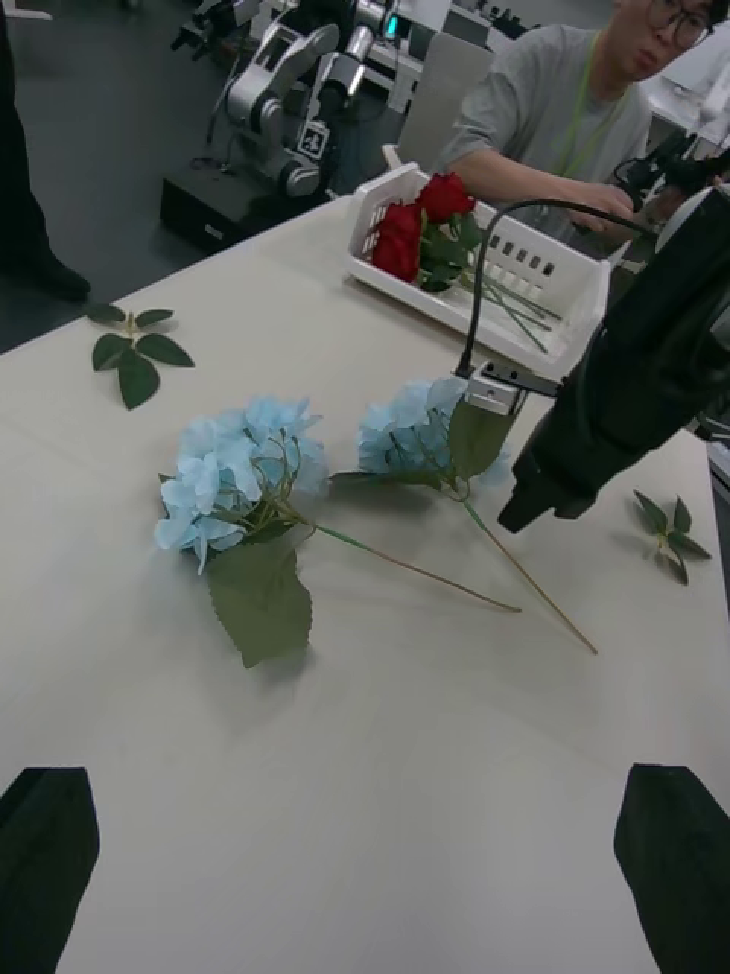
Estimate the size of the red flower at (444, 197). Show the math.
True size ≈ 6.2 cm
Edges: (426, 210), (462, 186)
Apparent size = sqrt((462 - 426)^2 + (210 - 186)^2) = 43 px
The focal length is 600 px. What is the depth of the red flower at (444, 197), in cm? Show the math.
Depth = focal length * true size / apparent size = 600 * 6.2 / 43 = 86.5 cm
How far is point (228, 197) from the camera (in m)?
2.309
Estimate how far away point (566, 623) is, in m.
0.525
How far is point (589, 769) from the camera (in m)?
0.431
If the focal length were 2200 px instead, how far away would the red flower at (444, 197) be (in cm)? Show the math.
Depth = focal length * true size / apparent size = 2200 * 6.2 / 43 = 317.2 cm
